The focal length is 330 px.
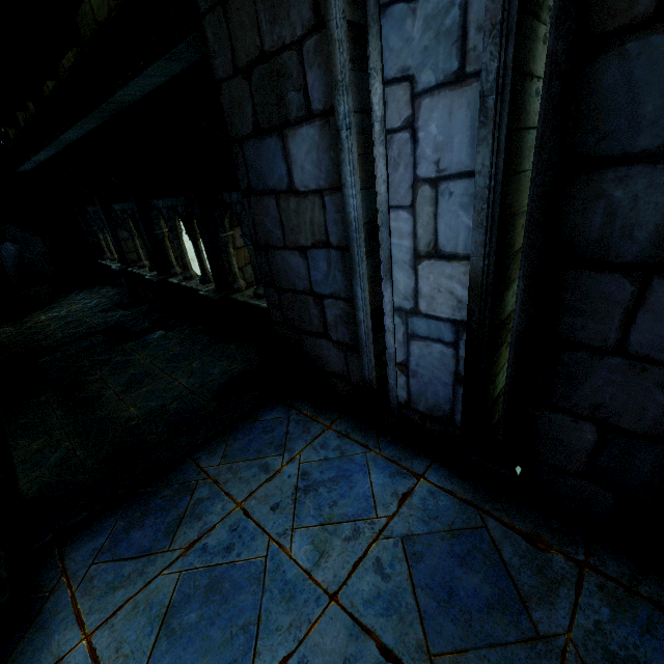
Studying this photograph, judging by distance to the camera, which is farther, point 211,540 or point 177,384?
point 177,384

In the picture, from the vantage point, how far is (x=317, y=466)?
9.45ft

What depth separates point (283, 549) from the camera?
7.47 feet

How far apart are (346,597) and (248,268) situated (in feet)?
22.2

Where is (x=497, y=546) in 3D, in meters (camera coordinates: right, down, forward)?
(1.06, 1.37, 2.12)

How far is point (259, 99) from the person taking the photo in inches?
103

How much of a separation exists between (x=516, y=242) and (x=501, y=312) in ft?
1.57

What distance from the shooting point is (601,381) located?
1823mm

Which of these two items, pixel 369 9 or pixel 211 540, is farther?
pixel 211 540

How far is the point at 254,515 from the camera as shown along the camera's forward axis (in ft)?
8.32

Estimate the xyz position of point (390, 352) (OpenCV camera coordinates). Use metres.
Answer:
(0.49, 0.17, 2.78)

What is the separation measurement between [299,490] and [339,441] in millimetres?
597

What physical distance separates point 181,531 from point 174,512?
0.21 m

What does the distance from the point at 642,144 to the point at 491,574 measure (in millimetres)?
2331

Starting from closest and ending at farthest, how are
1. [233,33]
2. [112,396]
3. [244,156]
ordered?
[233,33], [244,156], [112,396]

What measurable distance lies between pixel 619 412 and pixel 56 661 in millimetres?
3444

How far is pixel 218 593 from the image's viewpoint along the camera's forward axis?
2.08m

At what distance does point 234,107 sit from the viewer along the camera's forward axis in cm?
285

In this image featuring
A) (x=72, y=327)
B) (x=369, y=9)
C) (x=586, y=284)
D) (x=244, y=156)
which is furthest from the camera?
(x=72, y=327)

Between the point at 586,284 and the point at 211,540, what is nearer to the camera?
the point at 586,284

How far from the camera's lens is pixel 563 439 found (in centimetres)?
210

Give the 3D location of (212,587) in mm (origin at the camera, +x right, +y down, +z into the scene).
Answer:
(-764, 1631, 2117)

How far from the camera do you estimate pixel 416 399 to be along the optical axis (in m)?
2.81
